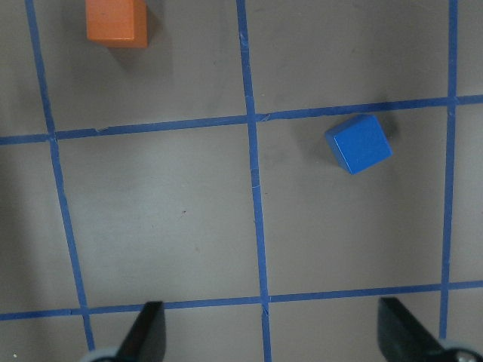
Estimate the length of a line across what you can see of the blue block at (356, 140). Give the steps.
Real size ≈ 5.6 cm
Opposite edges: (347, 121), (370, 166)
Size in pixels = √((370 - 347)² + (166 - 121)²) = 51 px
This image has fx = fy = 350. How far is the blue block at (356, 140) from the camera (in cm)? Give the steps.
Depth = focal length · real size / size in pixels = 350 · 5.6 / 51 = 38.4 cm
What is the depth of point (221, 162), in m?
0.429
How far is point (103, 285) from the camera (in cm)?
46.5
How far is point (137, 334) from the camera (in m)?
0.118
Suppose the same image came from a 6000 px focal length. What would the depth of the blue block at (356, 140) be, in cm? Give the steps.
Depth = focal length · real size / size in pixels = 6000 · 5.6 / 51 = 658.8 cm
